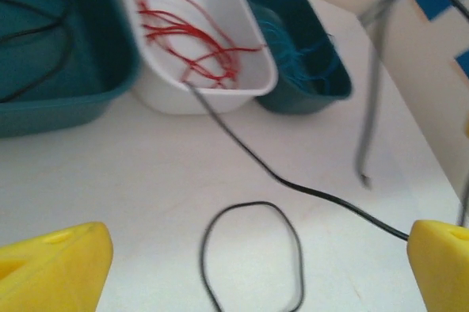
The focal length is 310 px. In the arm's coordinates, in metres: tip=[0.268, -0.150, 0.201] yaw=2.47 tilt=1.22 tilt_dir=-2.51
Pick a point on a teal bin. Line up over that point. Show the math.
Teal bin: at (285, 94)
Where the gripper would land: below the image
Gap right in the image ~ 0.136 m
Gap up in the image ~ 0.239 m
Image right, in the arm's axes = (cos(yaw), sin(yaw)) = (cos(2.47), sin(2.47)) = (-0.783, 0.622)
Image up, in the arm's axes = (-sin(yaw), cos(yaw)) = (-0.622, -0.783)
Move = gap right * image right + gap up * image up = 0.136 * (-0.783, 0.622) + 0.239 * (-0.622, -0.783) = (-0.255, -0.103) m
New position = tip + move = (0.268, -0.150) + (-0.255, -0.103) = (0.013, -0.253) m
Length of the move = sqrt((-0.255)**2 + (-0.103)**2) = 0.275 m
Lined up already (within 0.02 m)? 0.275 >= 0.02, so no
